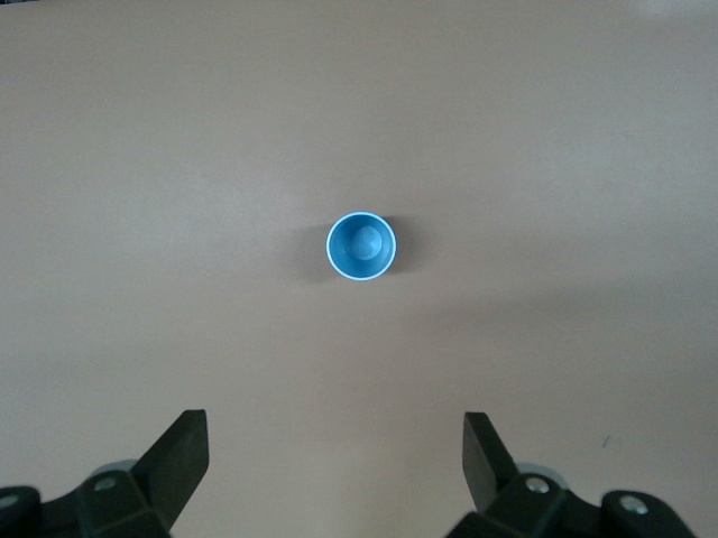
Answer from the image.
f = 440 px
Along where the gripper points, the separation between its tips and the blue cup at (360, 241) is 42.3 centimeters.
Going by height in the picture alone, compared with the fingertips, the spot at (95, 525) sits lower.
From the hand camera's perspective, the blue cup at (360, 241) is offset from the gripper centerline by 6.8 centimeters up.
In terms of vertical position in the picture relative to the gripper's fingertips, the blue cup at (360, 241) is further up.
